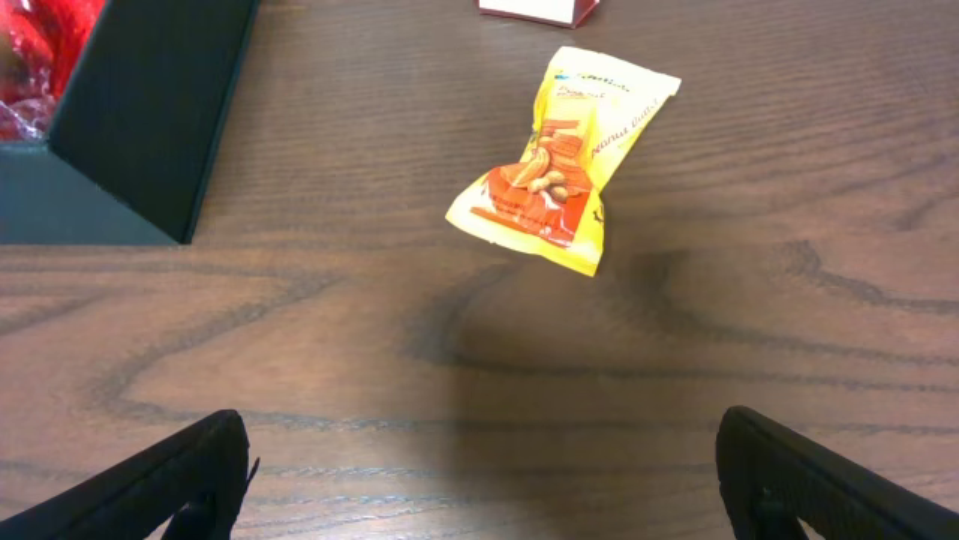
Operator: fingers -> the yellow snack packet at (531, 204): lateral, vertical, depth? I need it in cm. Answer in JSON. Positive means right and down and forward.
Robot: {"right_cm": 2.2, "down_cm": -1.3, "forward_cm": 11.8}
